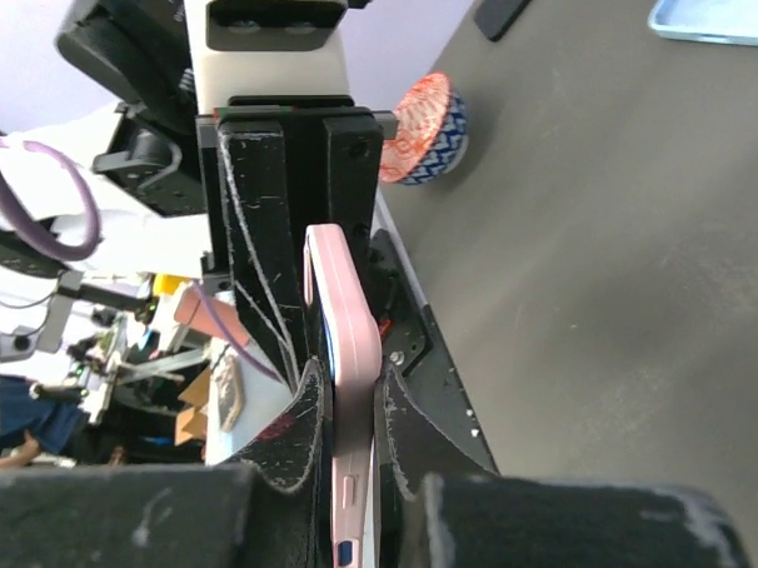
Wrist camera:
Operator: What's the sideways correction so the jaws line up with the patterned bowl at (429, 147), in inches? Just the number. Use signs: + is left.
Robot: -2.2
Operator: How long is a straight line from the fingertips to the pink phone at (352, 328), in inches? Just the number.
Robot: 1.2
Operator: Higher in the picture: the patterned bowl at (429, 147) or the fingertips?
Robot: the patterned bowl at (429, 147)
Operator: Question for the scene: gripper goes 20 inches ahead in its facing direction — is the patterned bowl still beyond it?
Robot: nope
